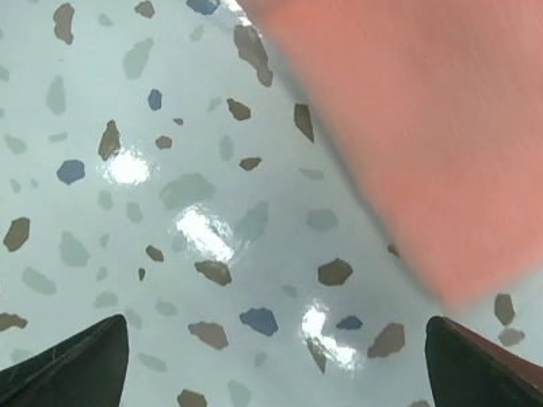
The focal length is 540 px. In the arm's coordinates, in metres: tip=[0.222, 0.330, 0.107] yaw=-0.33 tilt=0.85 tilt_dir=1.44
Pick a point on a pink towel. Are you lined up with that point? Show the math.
Pink towel: pixel (503, 83)
Going straight down, the gripper lands at: (324, 296)
Offset right in the picture ≈ 0.074 m
Offset up in the picture ≈ 0.089 m
Picture right, in the arm's axes = (cos(yaw), sin(yaw)) = (cos(-0.33), sin(-0.33)) = (0.946, -0.324)
Picture up, in the arm's axes = (-sin(yaw), cos(yaw)) = (0.324, 0.946)
Move = offset right × picture right + offset up × picture up = 0.074 × (0.946, -0.324) + 0.089 × (0.324, 0.946) = (0.099, 0.060) m
Goal = tip + move = (0.222, 0.330) + (0.099, 0.060) = (0.321, 0.390) m
Distance to move = √(0.099² + 0.060²) = 0.116 m
Lined up (within 0.02 m)? 0.116 ≥ 0.02, so no
